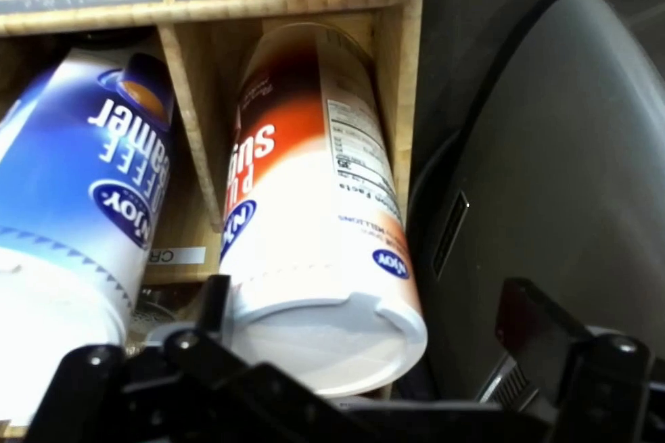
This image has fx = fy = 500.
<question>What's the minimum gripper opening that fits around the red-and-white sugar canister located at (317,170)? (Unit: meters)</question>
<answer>About 0.068 m, judging by the image.</answer>
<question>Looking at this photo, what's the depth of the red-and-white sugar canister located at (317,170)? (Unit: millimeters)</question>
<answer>Roughly 184 mm from the viewpoint.</answer>
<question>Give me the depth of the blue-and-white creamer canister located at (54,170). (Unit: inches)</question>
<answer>6.9 in from the camera.</answer>
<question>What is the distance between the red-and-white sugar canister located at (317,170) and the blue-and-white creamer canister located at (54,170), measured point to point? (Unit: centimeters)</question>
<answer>Somewhere around 9.4 cm.</answer>
